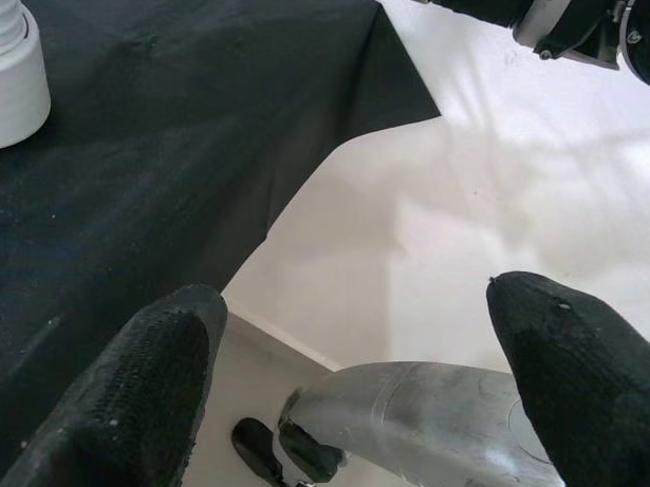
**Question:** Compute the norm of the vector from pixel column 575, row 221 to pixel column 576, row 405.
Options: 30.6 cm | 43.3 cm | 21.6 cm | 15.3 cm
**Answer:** 43.3 cm

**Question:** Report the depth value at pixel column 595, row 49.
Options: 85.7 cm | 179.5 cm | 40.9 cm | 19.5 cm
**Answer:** 19.5 cm

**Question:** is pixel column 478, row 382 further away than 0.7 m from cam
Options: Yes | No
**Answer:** No

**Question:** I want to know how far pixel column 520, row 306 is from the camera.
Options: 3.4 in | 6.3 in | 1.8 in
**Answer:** 3.4 in

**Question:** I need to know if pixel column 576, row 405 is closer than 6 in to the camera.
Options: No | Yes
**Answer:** Yes

